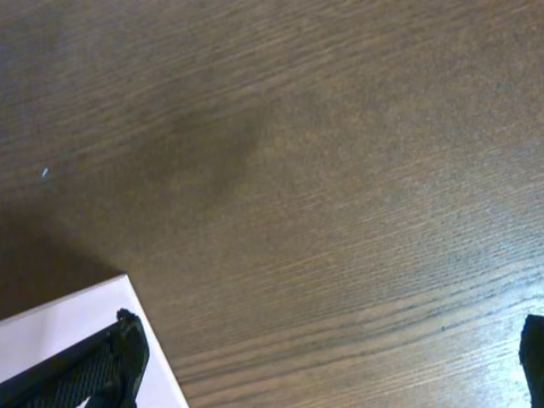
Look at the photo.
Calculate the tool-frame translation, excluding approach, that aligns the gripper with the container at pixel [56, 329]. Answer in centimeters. Left: 16.9 centimetres / down: 9.6 centimetres
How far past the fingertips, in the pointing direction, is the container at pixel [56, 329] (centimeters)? 10.2 centimetres
